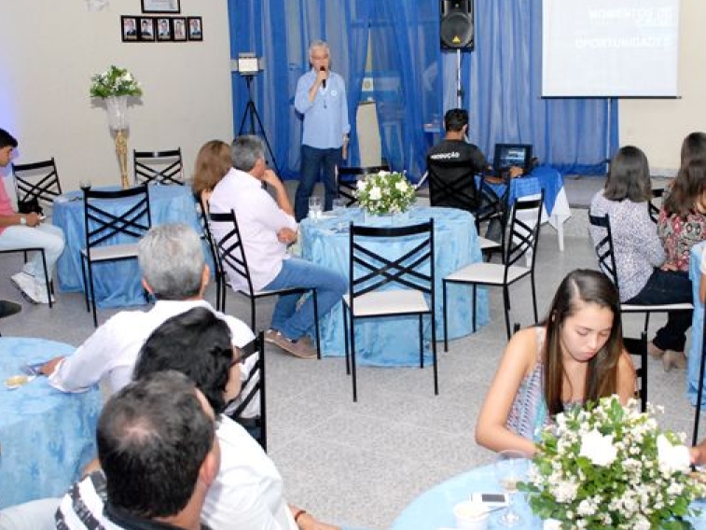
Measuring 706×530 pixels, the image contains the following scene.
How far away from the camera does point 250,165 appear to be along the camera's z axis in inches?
231

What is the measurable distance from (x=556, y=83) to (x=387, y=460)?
6.80 meters

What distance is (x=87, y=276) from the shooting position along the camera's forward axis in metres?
7.00

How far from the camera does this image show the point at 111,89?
7303mm

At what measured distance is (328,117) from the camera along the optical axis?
29.9 ft

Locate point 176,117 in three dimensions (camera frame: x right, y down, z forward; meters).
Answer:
(-2.12, -1.78, 11.79)

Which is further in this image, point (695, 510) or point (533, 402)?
point (533, 402)

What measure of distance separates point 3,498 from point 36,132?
7623mm

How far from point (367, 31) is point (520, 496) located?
31.9 ft

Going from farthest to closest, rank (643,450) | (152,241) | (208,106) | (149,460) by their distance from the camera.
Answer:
1. (208,106)
2. (152,241)
3. (643,450)
4. (149,460)

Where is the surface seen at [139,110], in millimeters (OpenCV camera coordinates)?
(-2456, -1775, 11285)

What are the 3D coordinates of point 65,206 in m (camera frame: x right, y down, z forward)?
(-2.07, -0.42, 7.07)

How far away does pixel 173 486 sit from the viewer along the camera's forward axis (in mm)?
1709

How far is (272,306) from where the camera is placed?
6898 millimetres

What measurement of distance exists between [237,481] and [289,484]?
206 centimetres

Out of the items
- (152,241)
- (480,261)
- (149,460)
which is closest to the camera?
(149,460)

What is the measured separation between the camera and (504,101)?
10.8m

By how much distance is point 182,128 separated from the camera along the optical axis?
39.1ft

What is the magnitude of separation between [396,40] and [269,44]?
1.76 metres

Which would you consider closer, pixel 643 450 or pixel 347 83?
pixel 643 450

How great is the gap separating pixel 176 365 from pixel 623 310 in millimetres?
3352

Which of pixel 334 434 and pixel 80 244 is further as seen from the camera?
pixel 80 244

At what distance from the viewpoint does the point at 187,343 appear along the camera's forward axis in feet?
7.97
